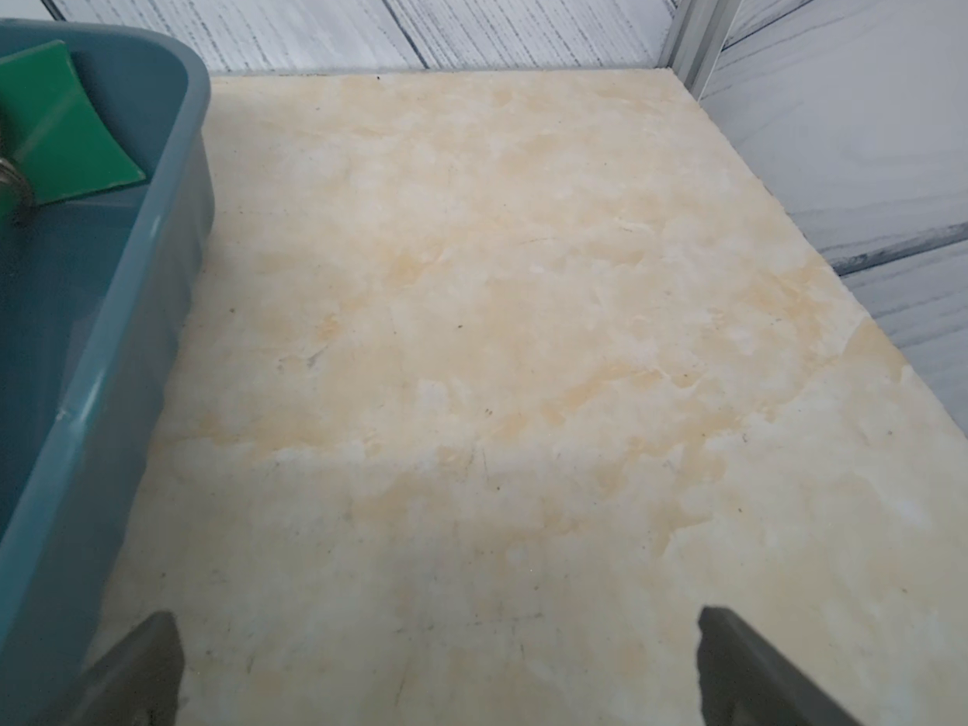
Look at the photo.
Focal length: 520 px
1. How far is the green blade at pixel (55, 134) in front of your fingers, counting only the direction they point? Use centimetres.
17.4cm
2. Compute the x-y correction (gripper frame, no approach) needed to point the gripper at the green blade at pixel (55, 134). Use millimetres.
174mm to the left and 52mm up
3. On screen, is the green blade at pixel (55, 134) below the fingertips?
no
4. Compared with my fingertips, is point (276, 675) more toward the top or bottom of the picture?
bottom
